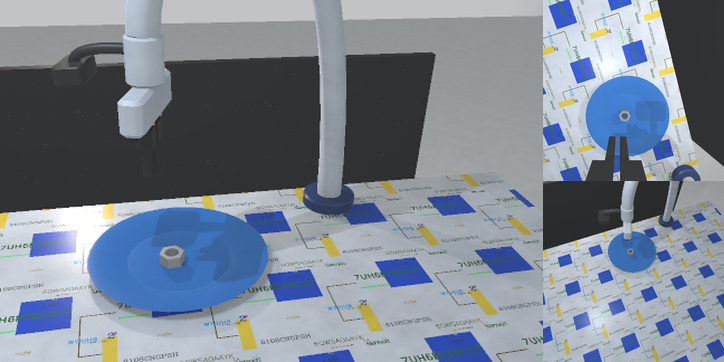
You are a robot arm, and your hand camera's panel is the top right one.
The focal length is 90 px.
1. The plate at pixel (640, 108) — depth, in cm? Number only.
29.0
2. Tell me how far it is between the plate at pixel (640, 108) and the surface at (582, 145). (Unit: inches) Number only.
9.3
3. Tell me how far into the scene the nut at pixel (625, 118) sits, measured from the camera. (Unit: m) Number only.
0.277
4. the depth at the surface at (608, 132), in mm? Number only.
282
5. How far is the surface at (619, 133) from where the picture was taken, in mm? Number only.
289
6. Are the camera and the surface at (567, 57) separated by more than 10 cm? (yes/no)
yes
